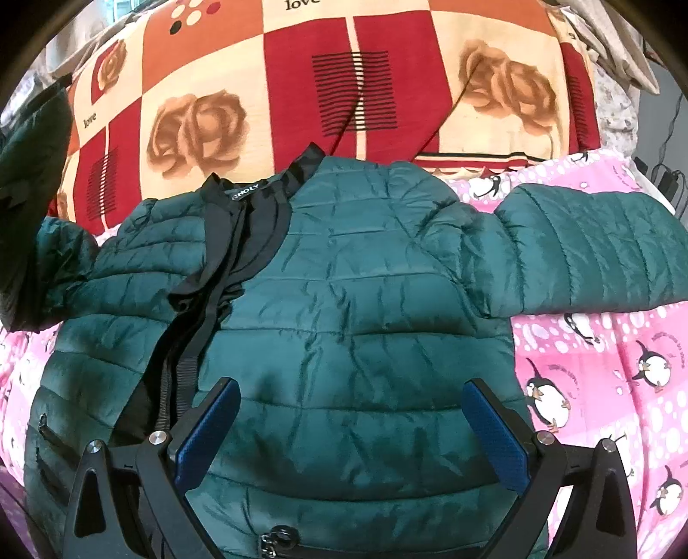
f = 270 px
What distance is the spot at (352, 207) from the camera at?
A) 37.8 cm
B) 25.0 cm
B)
From the camera, how far is the spot at (410, 472)?
A) 17.2 cm
B) 27.4 cm
C) 6.8 cm
D) 10.8 cm
D)
Is the gap between the camera and the spot at (427, 113) smaller than 50 cm?
A) No
B) Yes
B)
camera to the spot at (457, 324) longer than camera to the spot at (327, 197)?
A) No
B) Yes
A)
Depth estimate for the spot at (475, 340), please.
A) 30.5 cm
B) 15.4 cm
C) 60.7 cm
B)
Less than 20 cm from the camera: is that where the spot at (348, 118) is?
A) No
B) Yes
A)
